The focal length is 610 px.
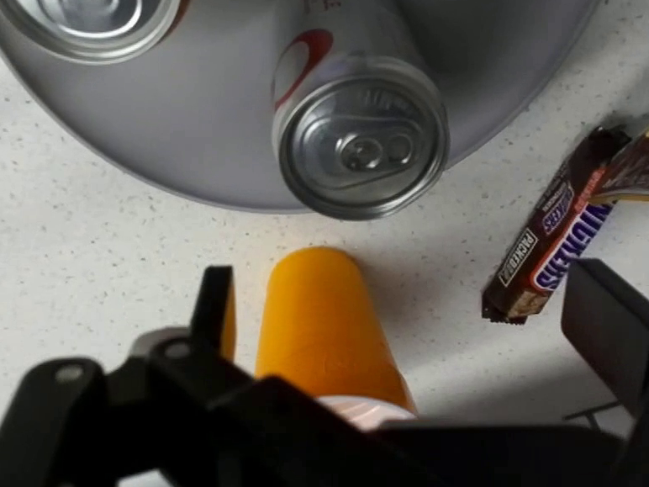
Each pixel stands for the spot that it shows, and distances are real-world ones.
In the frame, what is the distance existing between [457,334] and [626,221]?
0.401 feet

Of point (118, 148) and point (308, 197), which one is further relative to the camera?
point (118, 148)

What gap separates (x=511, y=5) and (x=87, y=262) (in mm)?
260

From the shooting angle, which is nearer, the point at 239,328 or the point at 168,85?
the point at 168,85

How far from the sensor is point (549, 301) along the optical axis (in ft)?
1.313

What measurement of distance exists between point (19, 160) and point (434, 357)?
0.285 m

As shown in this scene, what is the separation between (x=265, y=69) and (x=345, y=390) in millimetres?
148

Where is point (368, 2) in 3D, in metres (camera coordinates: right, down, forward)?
(0.016, -0.086, 0.219)

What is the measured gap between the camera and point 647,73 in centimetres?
30.5

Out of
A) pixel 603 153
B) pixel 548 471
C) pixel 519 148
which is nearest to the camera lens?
pixel 548 471

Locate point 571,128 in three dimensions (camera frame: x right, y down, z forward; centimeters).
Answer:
(12.6, -5.9, 32.2)

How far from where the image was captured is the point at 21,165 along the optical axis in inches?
12.05

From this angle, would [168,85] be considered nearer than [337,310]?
Yes

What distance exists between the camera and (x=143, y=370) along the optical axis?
0.115 m

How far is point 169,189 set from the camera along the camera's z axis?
30.2 centimetres

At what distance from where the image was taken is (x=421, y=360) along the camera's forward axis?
0.425m

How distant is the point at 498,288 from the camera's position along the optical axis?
372mm

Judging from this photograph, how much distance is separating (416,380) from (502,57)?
0.783 feet

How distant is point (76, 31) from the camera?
0.537 ft

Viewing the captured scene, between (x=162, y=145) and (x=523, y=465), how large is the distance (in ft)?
0.804

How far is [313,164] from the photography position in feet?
0.622

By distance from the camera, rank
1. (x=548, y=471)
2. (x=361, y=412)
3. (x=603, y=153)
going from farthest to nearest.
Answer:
(x=603, y=153)
(x=361, y=412)
(x=548, y=471)

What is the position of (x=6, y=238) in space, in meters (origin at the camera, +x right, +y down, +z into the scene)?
(-0.178, -0.003, 0.333)
